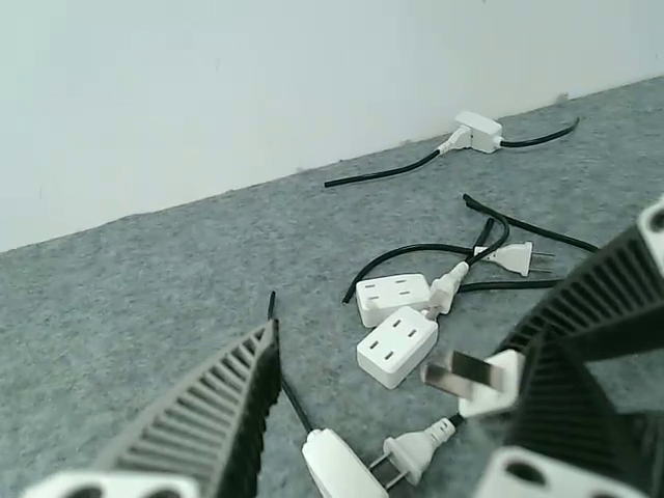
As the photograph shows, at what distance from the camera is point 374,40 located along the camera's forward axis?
451mm

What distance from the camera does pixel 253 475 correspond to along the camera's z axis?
90 millimetres

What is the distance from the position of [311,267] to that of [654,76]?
49.9 centimetres

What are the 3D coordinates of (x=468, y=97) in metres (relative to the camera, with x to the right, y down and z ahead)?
(0.151, -0.166, 0.515)

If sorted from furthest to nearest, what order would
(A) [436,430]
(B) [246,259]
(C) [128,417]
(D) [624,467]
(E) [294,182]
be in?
(E) [294,182] > (B) [246,259] > (C) [128,417] > (A) [436,430] > (D) [624,467]

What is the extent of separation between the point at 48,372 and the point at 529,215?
1.279 feet

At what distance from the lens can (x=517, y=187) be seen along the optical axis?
16.79 inches

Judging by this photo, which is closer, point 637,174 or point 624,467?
point 624,467

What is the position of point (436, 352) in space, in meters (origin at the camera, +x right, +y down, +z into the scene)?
(0.067, 0.065, 0.298)

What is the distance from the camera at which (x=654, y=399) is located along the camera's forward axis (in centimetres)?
25.7

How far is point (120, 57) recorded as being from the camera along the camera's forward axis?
400 mm

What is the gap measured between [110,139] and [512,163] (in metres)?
0.381

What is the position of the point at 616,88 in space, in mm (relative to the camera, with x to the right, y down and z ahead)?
(338, -190, 555)

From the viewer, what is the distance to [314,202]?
1.484ft

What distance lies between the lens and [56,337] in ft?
1.184

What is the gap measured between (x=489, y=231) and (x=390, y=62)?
20.6cm

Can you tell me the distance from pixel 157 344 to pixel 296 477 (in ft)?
0.486

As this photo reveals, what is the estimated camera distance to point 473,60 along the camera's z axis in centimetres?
49.2

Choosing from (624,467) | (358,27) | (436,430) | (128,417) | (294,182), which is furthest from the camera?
(294,182)

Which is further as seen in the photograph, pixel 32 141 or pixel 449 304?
pixel 32 141

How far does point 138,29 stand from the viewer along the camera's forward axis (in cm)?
39.2

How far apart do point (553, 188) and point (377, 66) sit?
204 mm

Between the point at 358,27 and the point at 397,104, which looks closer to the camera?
the point at 358,27
